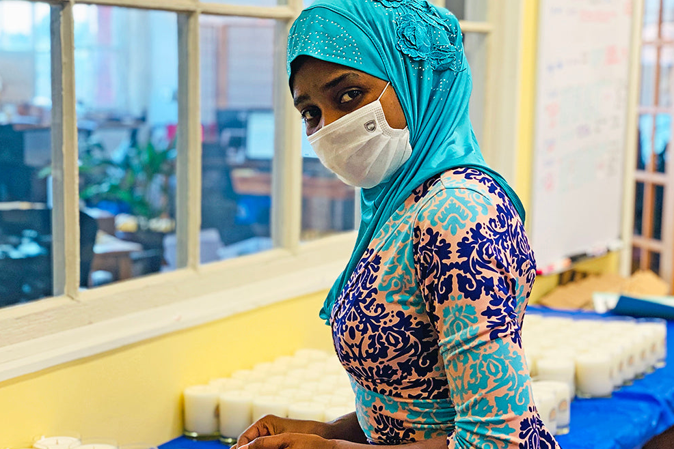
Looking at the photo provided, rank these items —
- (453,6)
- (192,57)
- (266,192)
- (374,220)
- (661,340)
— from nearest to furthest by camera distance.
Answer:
(374,220)
(192,57)
(661,340)
(453,6)
(266,192)

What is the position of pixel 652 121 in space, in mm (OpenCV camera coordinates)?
(1800, -591, 5030)

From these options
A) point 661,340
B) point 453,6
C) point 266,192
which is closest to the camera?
point 661,340

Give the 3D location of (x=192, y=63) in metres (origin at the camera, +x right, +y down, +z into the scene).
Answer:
(-0.34, -0.38, 2.09)

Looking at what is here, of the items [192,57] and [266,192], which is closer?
[192,57]

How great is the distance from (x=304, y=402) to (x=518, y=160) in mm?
1655

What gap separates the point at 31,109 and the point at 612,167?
5.52 meters

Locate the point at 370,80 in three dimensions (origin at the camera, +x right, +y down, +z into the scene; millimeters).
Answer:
(40, -172, 1066)

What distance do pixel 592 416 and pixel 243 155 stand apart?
5.42 metres

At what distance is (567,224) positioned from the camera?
139 inches

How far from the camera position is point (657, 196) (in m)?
5.09

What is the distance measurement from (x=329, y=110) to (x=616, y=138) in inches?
118

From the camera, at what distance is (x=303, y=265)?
2474 mm

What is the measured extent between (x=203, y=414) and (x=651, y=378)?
130cm

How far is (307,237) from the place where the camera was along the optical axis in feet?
15.6

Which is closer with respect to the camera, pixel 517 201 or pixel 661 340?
pixel 517 201

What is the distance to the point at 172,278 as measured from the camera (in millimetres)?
2057

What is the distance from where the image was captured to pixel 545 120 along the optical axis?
332cm

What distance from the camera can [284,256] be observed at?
2405 millimetres

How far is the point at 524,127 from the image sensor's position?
3.26 metres

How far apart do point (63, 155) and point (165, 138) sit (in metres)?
5.99

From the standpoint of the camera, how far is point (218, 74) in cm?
822
